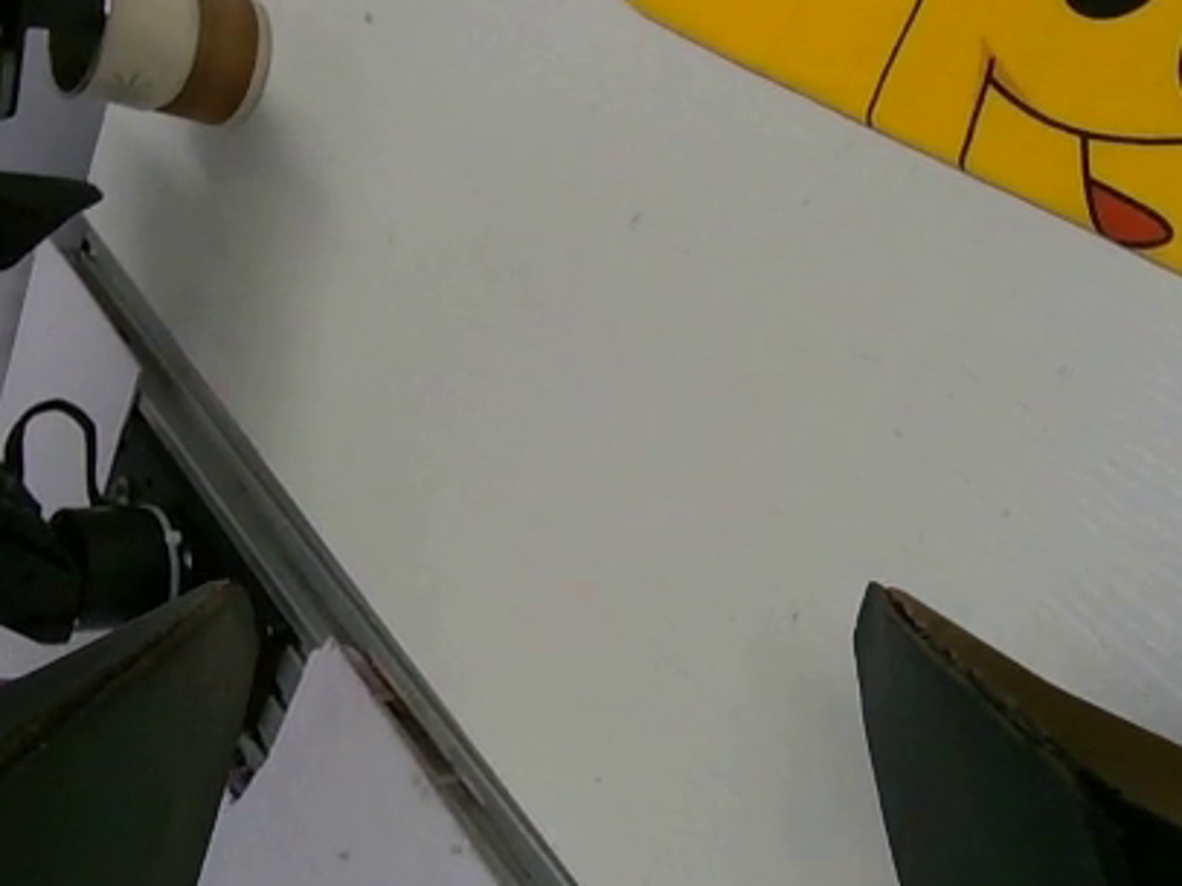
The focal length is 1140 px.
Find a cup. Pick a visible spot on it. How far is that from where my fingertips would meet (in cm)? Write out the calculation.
Where the fingertips would meet: pixel (553, 608), depth ≈ 14.9 cm
Cup: pixel (178, 45), depth ≈ 53.4 cm
Forward = object depth − fingertip depth = 53.4 − 14.9 = 38.5 cm
Right of the fingertips ≈ -19.4 cm
Down from the fingertips ≈ -22.3 cm
Straight-line distance = √(forward² + right² + down²) = √(38.5² + (-19.4)² + (-22.3)²) = 48.5 cm
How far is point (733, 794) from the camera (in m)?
0.35
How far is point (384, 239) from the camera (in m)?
0.49
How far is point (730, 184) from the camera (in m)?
0.36
